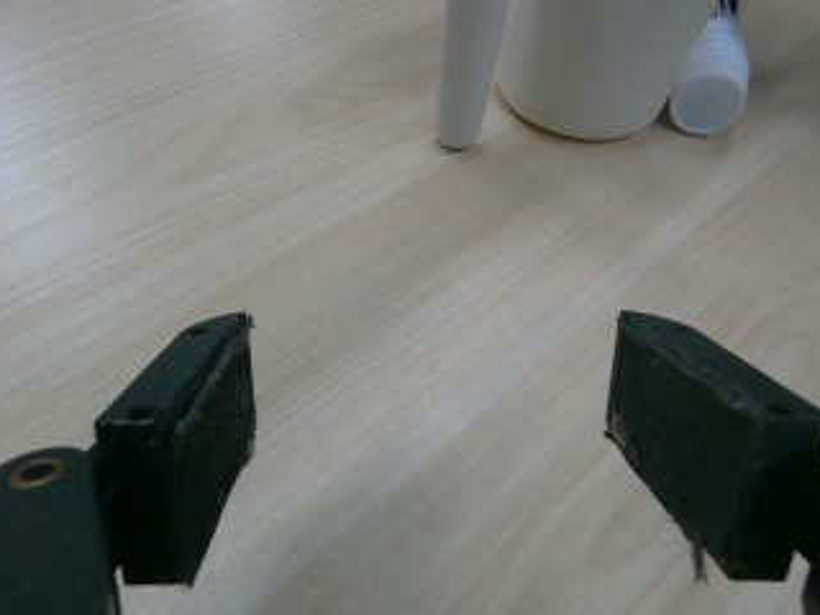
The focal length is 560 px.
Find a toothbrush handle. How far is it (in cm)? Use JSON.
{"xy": [470, 65], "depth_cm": 18.6}
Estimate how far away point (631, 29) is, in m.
0.18
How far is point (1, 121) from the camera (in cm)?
21.3
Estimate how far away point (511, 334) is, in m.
0.17
